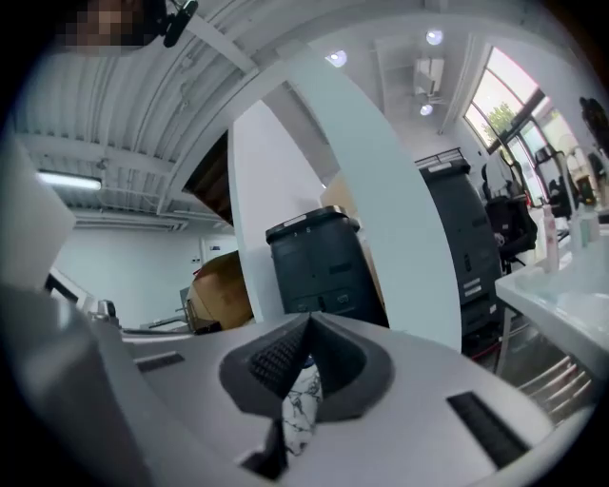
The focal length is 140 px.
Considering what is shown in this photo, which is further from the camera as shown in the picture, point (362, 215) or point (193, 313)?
point (193, 313)

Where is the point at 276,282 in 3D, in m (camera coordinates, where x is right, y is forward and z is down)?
(-0.243, 1.081, 0.317)

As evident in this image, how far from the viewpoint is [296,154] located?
2613mm

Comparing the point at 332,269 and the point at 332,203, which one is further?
the point at 332,203

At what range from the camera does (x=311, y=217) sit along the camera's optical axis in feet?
2.333

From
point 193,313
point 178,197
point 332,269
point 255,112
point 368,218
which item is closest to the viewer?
point 368,218

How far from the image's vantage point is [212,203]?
2.255m

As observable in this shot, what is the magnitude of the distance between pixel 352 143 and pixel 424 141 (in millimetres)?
5786

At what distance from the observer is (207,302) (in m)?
0.836

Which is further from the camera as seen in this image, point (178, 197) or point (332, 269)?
point (178, 197)

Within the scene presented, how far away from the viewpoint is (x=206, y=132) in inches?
45.19

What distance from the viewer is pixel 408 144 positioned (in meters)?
3.758

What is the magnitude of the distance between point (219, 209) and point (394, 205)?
2.752 metres

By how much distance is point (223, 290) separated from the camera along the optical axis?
95.3 cm

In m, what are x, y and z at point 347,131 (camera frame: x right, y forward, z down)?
(0.134, 0.403, -0.371)

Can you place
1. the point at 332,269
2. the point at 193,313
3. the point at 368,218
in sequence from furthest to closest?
1. the point at 193,313
2. the point at 332,269
3. the point at 368,218

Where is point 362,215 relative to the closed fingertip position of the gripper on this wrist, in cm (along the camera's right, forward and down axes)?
(16.1, 28.3, -12.9)

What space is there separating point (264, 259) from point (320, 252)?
1.662 ft

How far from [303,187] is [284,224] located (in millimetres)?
1714

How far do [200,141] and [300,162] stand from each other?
72.50 inches

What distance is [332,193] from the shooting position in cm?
221.7

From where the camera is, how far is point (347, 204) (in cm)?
191.3

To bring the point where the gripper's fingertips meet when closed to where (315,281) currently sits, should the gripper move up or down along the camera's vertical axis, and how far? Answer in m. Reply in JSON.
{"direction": "down", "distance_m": 0.151}

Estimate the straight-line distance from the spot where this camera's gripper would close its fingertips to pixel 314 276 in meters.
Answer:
0.647

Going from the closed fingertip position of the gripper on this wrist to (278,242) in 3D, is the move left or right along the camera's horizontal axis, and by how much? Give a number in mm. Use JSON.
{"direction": "left", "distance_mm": 165}

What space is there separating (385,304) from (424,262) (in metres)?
0.157

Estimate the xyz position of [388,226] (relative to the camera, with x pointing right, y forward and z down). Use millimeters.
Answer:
(217, 354, -41)
